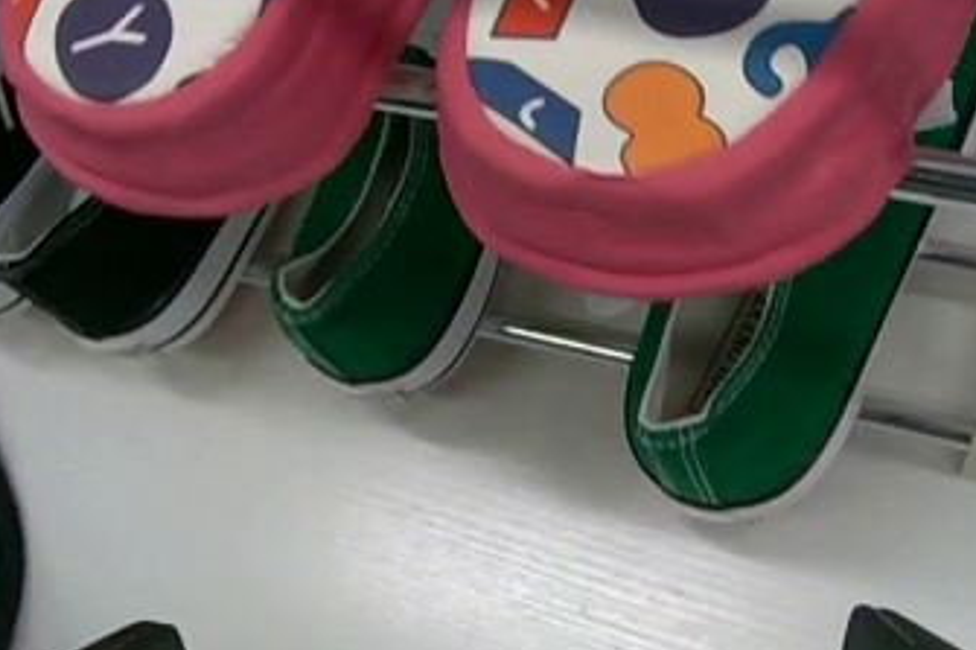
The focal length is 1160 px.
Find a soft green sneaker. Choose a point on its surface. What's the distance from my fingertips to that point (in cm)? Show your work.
Where the fingertips would meet: pixel (510, 641), depth ≈ 14.9 cm
Soft green sneaker: pixel (386, 278), depth ≈ 35.4 cm
Ahead = object depth - fingertip depth = 35.4 - 14.9 = 20.5 cm
Right of the fingertips ≈ -4.5 cm
Down from the fingertips ≈ -8.5 cm
Total distance = √(ahead² + right² + down²) = √(20.5² + (-4.5)² + (-8.5)²) = 22.6 cm
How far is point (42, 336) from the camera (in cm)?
48.5
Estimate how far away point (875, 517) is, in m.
0.388
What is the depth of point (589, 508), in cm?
41.3
